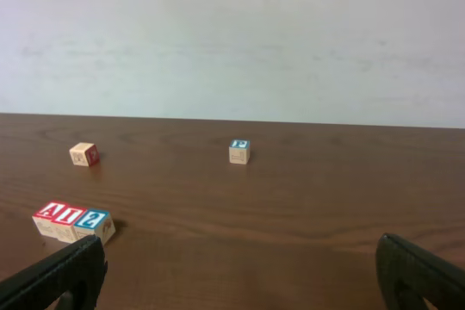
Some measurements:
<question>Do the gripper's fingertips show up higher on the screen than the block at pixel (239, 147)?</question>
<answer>no</answer>
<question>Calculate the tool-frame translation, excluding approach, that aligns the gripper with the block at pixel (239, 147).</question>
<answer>right by 4 millimetres, down by 110 millimetres</answer>
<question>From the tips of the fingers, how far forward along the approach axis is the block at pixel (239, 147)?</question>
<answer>351 millimetres</answer>
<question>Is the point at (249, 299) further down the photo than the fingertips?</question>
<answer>yes</answer>
